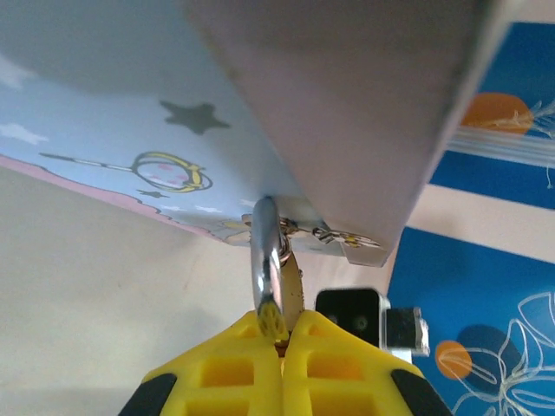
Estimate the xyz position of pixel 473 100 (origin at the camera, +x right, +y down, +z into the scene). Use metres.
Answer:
(0.398, -0.214, 0.687)

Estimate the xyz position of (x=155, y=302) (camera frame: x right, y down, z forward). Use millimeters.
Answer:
(-58, 45, 159)

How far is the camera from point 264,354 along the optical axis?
0.230ft

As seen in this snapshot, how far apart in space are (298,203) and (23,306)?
8.5 centimetres

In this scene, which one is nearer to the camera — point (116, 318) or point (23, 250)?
point (23, 250)

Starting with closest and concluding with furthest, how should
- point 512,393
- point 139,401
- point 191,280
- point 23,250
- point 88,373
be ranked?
point 139,401
point 23,250
point 88,373
point 191,280
point 512,393

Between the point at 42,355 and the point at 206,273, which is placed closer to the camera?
the point at 42,355

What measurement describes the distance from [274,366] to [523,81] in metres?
0.749

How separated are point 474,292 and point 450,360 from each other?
13.5cm

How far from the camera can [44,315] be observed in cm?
10.5

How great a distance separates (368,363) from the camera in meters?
0.066

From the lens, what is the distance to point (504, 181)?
71.9 cm

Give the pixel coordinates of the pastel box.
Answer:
[131,113]

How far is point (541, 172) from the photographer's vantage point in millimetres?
714

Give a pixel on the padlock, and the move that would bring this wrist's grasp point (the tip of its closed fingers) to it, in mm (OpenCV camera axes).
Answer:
(267, 260), offset (-4, -22, -16)

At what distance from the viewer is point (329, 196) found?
0.076m

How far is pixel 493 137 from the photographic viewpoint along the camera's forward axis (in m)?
0.740

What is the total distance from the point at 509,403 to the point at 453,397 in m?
0.084

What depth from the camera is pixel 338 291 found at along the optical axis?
0.211 m
